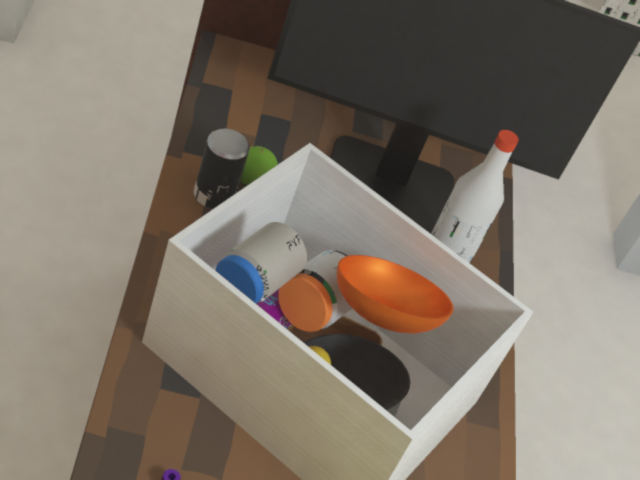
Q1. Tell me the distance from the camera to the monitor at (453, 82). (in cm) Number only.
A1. 186

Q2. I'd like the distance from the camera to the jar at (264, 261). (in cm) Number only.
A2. 154

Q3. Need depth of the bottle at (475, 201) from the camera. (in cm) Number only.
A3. 177

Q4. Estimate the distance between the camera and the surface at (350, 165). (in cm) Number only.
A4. 203

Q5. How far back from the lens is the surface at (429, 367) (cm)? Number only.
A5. 178

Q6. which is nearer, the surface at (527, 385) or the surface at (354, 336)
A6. surface at (354, 336)

